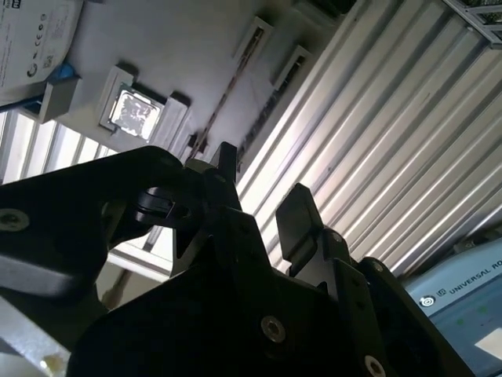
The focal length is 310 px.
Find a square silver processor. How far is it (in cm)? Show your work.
Position in the image: (135, 113)
Edges: (115, 103), (157, 124)
Apparent size = sqrt((157 - 115)^2 + (124 - 103)^2) = 47 px
Physical size: about 3.7 cm
Depth = focal length * physical size / apparent size = 310 * 3.7 / 47 = 24.4 cm
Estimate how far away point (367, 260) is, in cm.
11.4
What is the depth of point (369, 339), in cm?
7.1
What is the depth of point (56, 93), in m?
0.23
